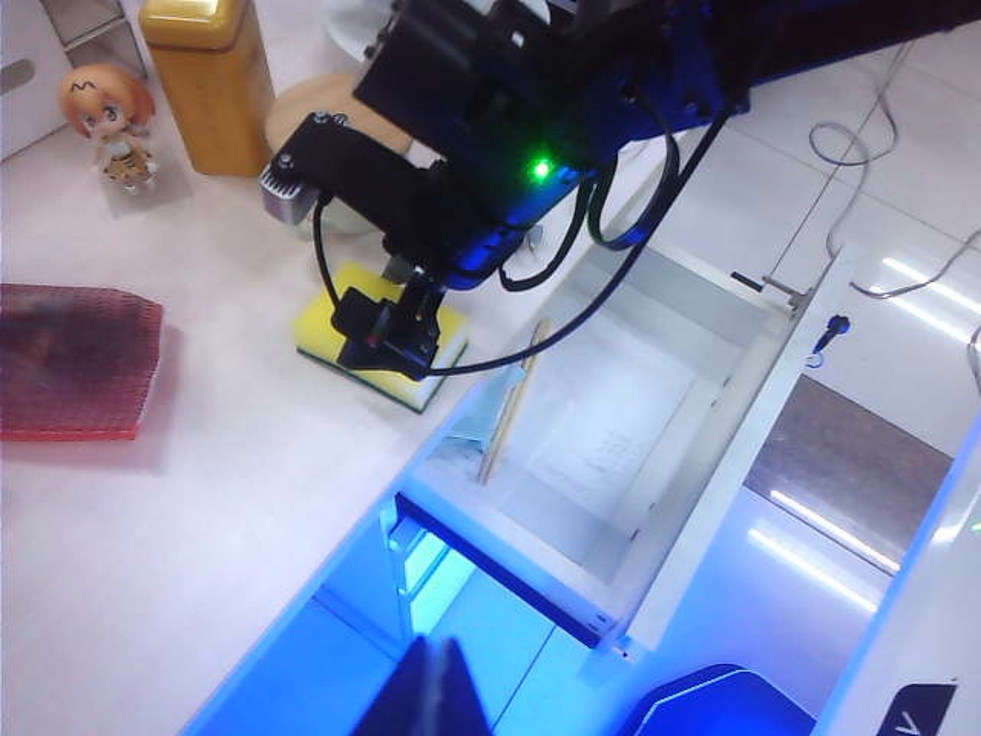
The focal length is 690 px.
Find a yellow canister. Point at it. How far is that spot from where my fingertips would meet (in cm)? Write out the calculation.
Where the fingertips would meet: at (435, 648), depth ≈ 9.5 cm
Yellow canister: at (207, 69), depth ≈ 48.9 cm
Ahead = object depth − fingertip depth = 48.9 − 9.5 = 39.4 cm
Right of the fingertips ≈ -19.8 cm
Down from the fingertips ≈ -24.8 cm
Total distance = √(ahead² + right² + down²) = √(39.4² + (-19.8)² + (-24.8)²) = 50.6 cm
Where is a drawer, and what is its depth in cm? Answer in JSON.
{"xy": [613, 445], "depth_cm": 66.7}
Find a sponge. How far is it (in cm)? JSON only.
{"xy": [318, 331], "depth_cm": 47.1}
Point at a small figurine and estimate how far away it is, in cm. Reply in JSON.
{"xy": [108, 115], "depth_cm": 49.3}
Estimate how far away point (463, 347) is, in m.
0.507
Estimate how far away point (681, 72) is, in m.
0.270
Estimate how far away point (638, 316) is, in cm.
74.8
